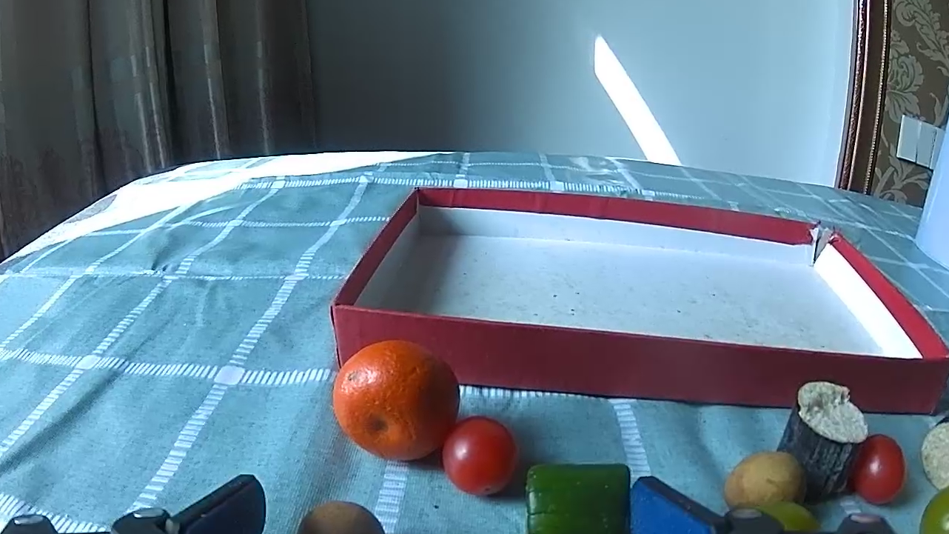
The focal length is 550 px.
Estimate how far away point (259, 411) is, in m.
0.224
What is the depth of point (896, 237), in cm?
46.0
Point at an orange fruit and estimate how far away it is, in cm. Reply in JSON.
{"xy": [395, 396], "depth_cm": 18.1}
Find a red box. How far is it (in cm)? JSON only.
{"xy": [531, 289], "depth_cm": 31.5}
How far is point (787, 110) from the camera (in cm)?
90.1
